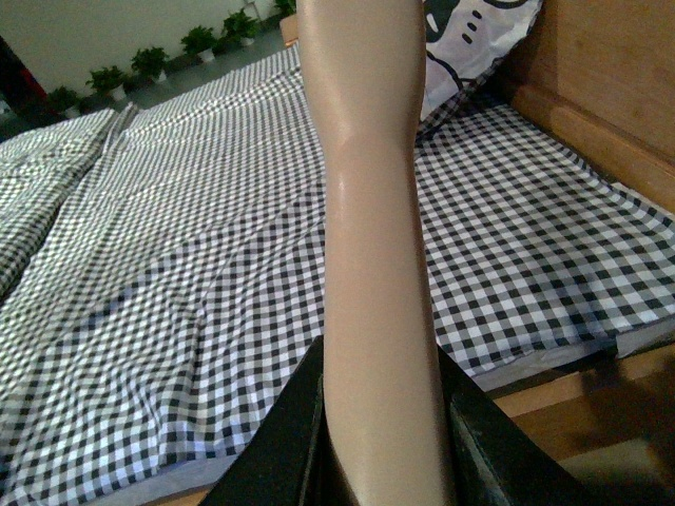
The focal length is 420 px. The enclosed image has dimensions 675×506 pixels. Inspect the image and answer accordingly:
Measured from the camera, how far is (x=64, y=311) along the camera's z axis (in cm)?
68.6

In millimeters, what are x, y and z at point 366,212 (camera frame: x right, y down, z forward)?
(7, -10, 95)

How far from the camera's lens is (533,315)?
0.421m

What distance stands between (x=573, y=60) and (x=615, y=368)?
0.389m

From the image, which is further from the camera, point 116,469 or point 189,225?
point 189,225

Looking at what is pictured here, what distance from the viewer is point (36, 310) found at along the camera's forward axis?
735 millimetres

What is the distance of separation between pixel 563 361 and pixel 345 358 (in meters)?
0.435

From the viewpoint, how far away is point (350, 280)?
8.9 centimetres

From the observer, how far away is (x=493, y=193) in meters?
0.566

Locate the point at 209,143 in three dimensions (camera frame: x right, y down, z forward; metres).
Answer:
(-0.323, -0.287, 1.055)

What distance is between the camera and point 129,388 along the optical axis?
51.3 cm

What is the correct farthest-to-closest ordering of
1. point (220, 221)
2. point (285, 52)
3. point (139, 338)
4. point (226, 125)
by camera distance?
point (285, 52) → point (226, 125) → point (220, 221) → point (139, 338)

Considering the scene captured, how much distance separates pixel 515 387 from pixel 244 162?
0.699m

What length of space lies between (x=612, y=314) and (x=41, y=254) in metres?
1.032

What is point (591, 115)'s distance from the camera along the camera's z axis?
1.820ft

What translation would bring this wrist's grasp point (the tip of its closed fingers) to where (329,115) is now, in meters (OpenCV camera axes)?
(-0.010, -0.060, 0.010)

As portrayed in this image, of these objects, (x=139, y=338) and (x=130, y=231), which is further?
(x=130, y=231)

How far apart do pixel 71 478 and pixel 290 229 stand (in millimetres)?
419

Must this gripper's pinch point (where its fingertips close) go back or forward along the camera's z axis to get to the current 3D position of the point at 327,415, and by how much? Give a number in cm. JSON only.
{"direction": "back", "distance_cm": 2.1}

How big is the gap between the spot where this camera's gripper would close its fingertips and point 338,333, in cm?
1.9

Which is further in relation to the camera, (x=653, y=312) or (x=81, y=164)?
(x=81, y=164)

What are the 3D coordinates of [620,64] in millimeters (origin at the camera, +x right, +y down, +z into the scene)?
(318, -217, 467)

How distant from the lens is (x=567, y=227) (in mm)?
479

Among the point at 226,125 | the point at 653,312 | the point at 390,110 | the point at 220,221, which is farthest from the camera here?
the point at 226,125

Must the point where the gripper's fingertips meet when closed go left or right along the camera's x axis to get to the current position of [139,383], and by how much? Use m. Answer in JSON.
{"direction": "left", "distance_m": 0.247}

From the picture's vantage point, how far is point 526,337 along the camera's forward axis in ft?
1.358

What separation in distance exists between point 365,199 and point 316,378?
0.041 meters
